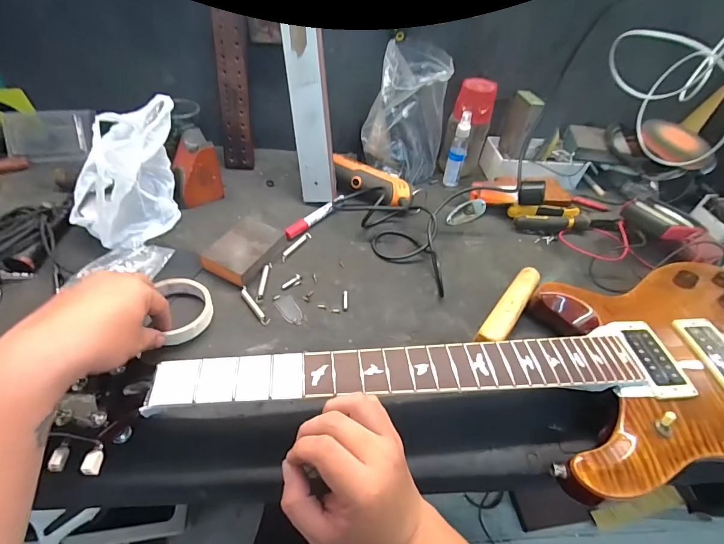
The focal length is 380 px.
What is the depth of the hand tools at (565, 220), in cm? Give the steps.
Endpoints: (513, 219), (616, 222)
Actual size ≈ 17.9 cm
Apparent size = √((616 − 513)² + (222 − 219)²) = 103 px
Distance = focal length × actual size / apparent size = 380 × 17.9 / 103 = 66.0 cm
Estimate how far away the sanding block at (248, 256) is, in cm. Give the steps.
Endpoints: (216, 275), (269, 224)
Actual size ≈ 10.3 cm
Apparent size = √((269 − 216)² + (275 − 224)²) = 74 px
Distance = focal length × actual size / apparent size = 380 × 10.3 / 74 = 52.9 cm
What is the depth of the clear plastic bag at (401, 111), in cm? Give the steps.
Endpoints: (425, 40), (391, 173)
Actual size ≈ 23.9 cm
Apparent size = √((425 − 391)² + (173 − 40)²) = 137 px
Distance = focal length × actual size / apparent size = 380 × 23.9 / 137 = 66.3 cm
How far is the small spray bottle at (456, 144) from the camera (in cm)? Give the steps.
Endpoints: (468, 109), (449, 187)
Actual size ≈ 14.4 cm
Apparent size = √((468 − 449)² + (187 − 109)²) = 80 px
Distance = focal length × actual size / apparent size = 380 × 14.4 / 80 = 68.4 cm
